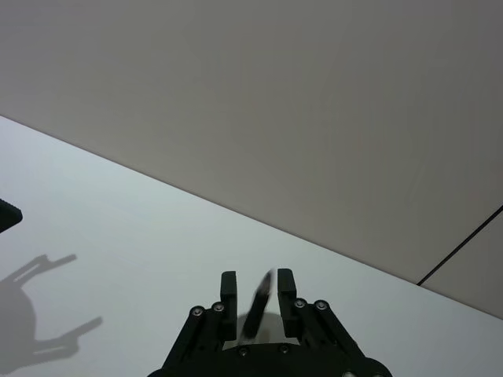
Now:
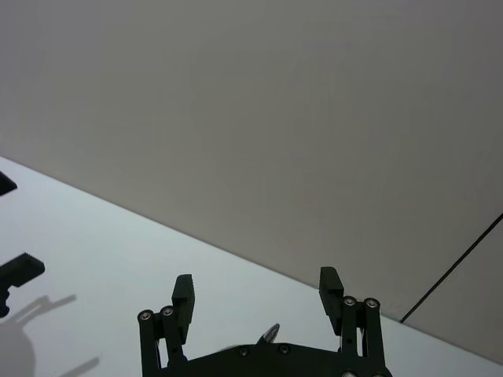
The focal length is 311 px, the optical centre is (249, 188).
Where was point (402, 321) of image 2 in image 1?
[419, 284]
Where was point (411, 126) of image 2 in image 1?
[447, 60]
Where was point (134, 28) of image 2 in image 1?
out of view
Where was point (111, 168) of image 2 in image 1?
[109, 123]
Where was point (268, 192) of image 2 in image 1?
[277, 146]
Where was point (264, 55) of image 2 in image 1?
out of view
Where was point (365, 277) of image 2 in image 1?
[380, 238]
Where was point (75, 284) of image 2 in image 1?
[75, 244]
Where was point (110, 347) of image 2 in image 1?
[112, 307]
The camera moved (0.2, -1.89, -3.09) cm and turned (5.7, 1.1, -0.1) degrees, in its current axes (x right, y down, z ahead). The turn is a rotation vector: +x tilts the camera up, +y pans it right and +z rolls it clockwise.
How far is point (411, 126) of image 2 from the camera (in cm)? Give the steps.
In image 1: (447, 60)
Lens distortion: small
Without the rotation = (447, 60) rotated by (-5.7, -1.1, 0.1) degrees = (432, 96)
Disparity in y = 96 - 126 = -30 px
Pixels from centre = 96 - 188 = -92 px
Depth = (focal length * move down - pixels from centre * move ahead) / disparity = (311 * (-1.89) - (-92) * (-3.09)) / (-30) = (-587.79 - 284.28) / (-30) = -872.07 / (-30) = 29.1 cm
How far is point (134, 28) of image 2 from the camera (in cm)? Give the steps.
In image 1: out of view, so can't triangulate
Depth ≈ 34.2 cm
